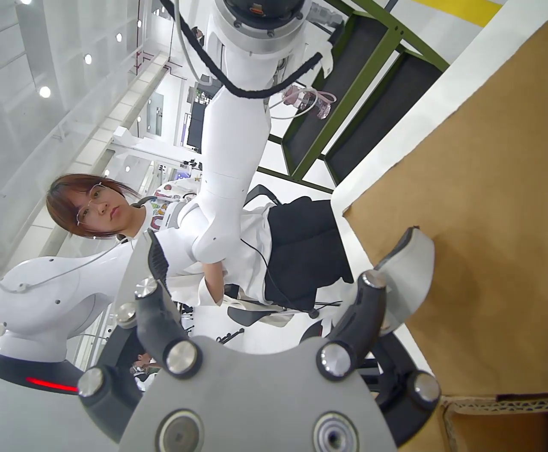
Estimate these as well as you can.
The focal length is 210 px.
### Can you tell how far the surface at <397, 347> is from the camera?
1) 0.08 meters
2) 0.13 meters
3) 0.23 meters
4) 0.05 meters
1

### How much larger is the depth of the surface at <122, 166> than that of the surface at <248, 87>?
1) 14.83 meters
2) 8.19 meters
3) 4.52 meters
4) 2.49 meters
3

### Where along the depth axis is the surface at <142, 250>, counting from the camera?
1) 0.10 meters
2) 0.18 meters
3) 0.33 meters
1

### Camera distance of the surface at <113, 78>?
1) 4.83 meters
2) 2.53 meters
1

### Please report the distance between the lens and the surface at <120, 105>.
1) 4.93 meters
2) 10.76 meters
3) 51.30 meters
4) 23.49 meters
1

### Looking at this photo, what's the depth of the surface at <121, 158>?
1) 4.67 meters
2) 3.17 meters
1

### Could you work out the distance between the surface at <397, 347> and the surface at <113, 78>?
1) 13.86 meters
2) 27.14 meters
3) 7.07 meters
3

